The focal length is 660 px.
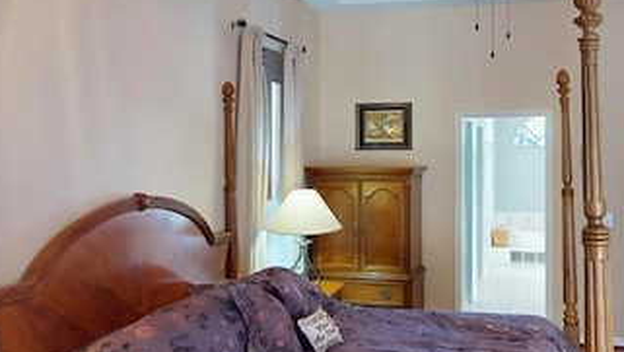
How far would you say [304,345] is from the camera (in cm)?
278

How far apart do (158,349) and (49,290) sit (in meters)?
0.56

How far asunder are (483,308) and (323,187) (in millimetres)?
2802

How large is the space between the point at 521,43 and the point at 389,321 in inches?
118

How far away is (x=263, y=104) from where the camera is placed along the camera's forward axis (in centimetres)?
433

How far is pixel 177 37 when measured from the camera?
3.60 metres

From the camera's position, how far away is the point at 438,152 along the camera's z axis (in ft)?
17.9

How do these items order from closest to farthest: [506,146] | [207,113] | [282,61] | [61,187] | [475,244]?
[61,187] < [207,113] < [282,61] < [475,244] < [506,146]

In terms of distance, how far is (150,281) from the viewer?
3.07 metres

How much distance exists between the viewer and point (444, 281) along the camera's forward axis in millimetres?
5448

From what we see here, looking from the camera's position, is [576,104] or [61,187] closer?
[61,187]

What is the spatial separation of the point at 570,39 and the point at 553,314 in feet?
7.35

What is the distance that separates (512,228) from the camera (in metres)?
10.3

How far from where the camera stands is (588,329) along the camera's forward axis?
5.19ft

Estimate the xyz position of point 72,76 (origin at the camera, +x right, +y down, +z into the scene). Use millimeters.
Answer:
(-944, -394, 2893)

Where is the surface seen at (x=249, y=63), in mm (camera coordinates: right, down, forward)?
(-356, -678, 4161)

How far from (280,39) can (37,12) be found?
222 cm

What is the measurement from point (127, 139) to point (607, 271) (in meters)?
2.32

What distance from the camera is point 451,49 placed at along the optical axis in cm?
542

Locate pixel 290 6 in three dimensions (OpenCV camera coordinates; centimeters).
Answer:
(-14, -126, 511)

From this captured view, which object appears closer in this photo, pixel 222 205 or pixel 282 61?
pixel 222 205

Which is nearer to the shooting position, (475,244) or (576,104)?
(576,104)

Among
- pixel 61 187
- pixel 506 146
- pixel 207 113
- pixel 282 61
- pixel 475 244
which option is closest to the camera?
pixel 61 187
